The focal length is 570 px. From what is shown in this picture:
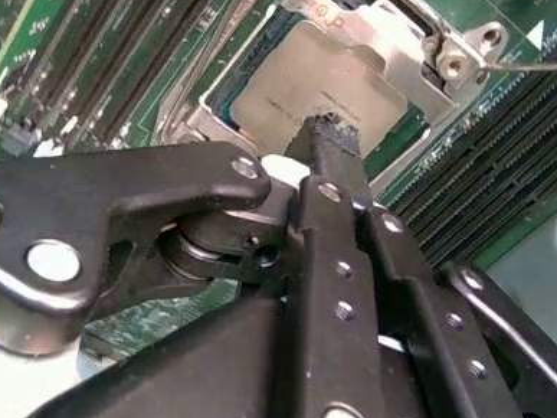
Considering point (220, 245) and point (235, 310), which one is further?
point (220, 245)

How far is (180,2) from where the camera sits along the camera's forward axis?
0.528 feet

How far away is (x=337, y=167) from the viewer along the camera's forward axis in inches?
5.50

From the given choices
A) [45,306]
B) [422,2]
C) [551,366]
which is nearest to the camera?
[45,306]

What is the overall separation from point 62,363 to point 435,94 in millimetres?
125

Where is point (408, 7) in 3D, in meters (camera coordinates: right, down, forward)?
(0.037, -0.057, 0.159)

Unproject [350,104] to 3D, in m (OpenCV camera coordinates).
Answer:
(0.022, -0.031, 0.169)

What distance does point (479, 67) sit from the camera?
6.51 inches

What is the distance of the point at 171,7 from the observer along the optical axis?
0.531 ft

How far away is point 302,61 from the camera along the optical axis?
163 mm

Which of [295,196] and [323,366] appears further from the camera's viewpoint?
[295,196]

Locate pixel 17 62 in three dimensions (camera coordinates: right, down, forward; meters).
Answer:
(-0.072, -0.040, 0.155)

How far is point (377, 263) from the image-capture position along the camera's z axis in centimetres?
11.3

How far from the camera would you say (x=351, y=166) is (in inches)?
5.76

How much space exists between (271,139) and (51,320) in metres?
0.12

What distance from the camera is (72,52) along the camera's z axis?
0.551ft

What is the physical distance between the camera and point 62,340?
0.07 meters

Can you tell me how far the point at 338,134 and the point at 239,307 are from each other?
0.272 feet

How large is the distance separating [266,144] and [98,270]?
4.37 inches

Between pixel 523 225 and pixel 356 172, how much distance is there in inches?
3.46

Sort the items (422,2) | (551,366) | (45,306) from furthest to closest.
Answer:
(422,2), (551,366), (45,306)

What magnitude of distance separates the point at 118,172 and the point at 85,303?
0.097ft

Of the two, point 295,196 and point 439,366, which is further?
point 295,196
